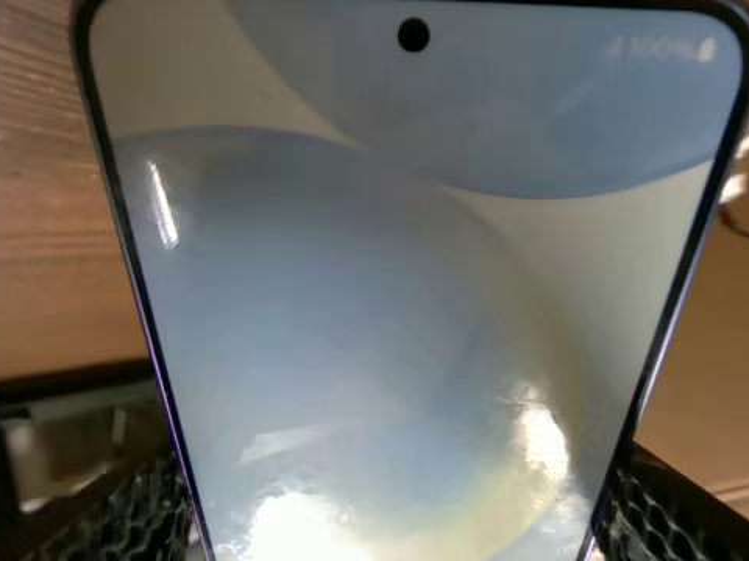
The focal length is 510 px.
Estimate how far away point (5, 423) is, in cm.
34.0
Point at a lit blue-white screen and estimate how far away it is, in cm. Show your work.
Position in the image: (422, 281)
Edge pixels: (133, 280), (688, 280)
Size in pixels = 688 - 133 = 555 px
True size ~ 7.6 cm
Distance = focal length * true size / size in pixels = 510 * 7.6 / 555 = 7.0 cm
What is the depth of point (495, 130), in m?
0.061
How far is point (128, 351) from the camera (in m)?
0.377
